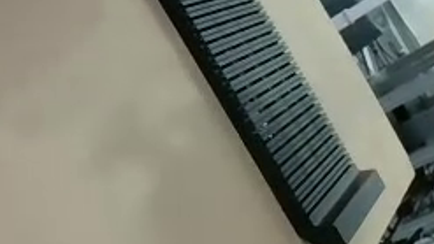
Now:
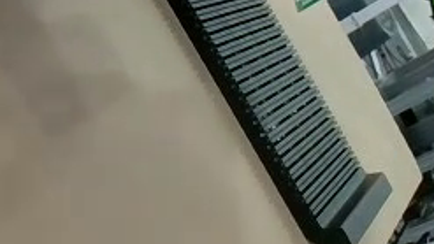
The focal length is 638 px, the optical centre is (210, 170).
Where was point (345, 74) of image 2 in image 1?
[337, 71]
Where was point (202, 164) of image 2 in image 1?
[194, 162]
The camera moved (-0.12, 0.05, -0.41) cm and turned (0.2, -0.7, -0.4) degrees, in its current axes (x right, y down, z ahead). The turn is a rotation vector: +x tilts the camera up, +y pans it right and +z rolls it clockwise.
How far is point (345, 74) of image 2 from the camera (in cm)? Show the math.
Match in image 1: (337, 71)
Lens distortion: small
Corrected for the turn = (337, 71) rotated by (-0.2, 0.7, 0.4) degrees = (346, 74)
Shift in x = 346 - 345 = 1 px, too small to triangulate
Depth ≈ 97.6 cm
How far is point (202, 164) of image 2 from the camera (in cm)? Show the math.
Match in image 1: (194, 162)
Lens distortion: small
Corrected for the turn = (194, 162) rotated by (-0.2, 0.7, 0.4) degrees = (202, 164)
Shift in x = 202 - 202 = 0 px, too small to triangulate
Depth ≈ 63.1 cm
